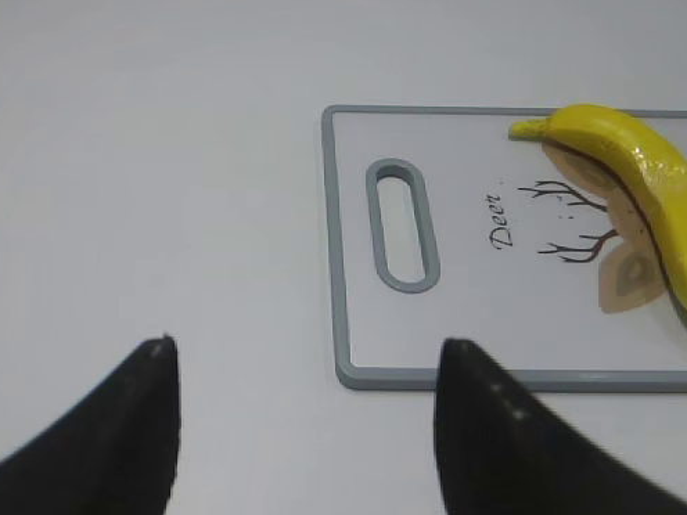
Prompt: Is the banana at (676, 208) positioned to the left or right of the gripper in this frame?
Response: right

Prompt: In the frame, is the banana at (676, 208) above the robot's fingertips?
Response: yes

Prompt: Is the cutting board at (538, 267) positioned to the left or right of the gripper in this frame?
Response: right

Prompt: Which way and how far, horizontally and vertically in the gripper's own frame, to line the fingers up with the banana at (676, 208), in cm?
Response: right: 23.1 cm; down: 7.4 cm

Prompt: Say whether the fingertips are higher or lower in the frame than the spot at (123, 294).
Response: lower

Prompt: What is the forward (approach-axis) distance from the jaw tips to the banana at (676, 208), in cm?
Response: about 29.5 cm

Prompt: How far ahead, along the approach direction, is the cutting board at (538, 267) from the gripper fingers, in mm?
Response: about 285 mm

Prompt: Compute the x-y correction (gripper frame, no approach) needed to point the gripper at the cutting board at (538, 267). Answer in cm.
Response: right: 14.8 cm; down: 11.0 cm

